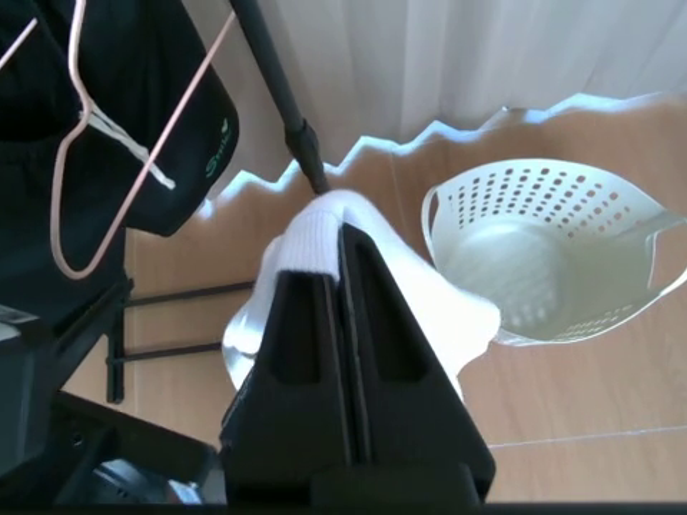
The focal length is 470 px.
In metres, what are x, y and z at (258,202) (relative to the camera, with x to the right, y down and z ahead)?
(-0.262, -0.169, 1.412)

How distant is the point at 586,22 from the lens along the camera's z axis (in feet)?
3.37

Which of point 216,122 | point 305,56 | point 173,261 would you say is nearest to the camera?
point 216,122

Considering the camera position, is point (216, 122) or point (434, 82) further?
point (434, 82)

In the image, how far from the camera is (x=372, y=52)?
1011mm

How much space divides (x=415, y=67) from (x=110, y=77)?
766mm

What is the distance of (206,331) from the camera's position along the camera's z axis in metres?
1.31

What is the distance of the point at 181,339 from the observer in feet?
4.30

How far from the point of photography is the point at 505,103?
1304mm

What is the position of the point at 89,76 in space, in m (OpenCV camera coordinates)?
(-0.252, -0.180, 0.438)

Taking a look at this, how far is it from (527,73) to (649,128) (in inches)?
16.65

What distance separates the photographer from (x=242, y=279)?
4.405 feet

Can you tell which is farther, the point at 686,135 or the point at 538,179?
the point at 686,135

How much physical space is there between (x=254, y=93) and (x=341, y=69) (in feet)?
0.66

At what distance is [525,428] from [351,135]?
0.86 m

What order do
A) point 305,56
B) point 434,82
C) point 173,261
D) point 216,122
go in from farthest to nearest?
point 173,261, point 434,82, point 305,56, point 216,122

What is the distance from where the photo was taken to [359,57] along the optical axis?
1.03 meters

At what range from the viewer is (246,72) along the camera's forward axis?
0.96 m

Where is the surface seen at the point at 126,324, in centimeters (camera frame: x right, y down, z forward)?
(-65.0, 20.0, 134.2)

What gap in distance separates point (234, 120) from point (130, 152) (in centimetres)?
25.2

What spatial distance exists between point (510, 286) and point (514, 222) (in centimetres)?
16.5

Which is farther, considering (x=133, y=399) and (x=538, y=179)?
(x=133, y=399)

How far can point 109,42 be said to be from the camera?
44.2 centimetres
